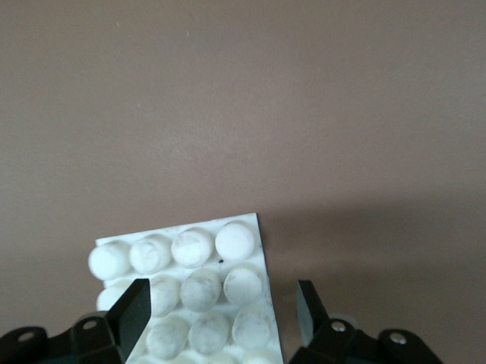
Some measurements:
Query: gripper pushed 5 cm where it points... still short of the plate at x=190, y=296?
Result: No.
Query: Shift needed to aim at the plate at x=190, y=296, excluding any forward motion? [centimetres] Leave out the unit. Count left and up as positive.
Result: 2.6, -2.2
